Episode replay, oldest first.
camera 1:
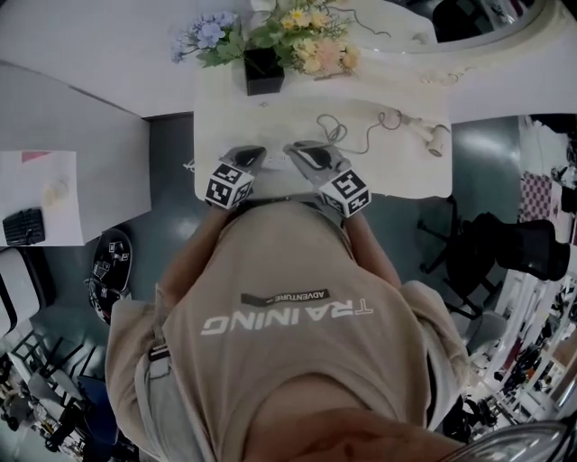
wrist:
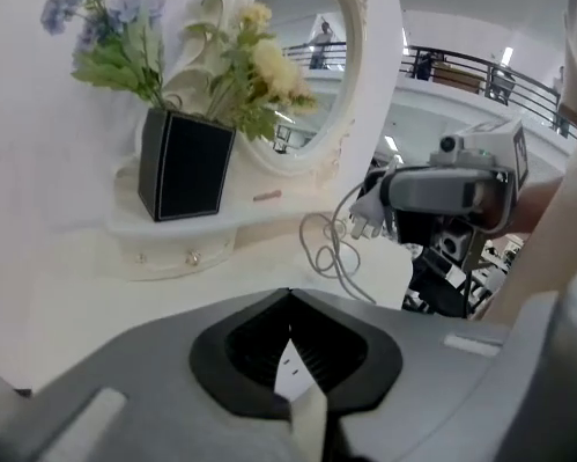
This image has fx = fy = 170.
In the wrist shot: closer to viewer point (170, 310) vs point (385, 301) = point (170, 310)
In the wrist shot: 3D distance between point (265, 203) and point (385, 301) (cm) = 34
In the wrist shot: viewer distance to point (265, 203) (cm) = 37
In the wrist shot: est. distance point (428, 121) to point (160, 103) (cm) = 390
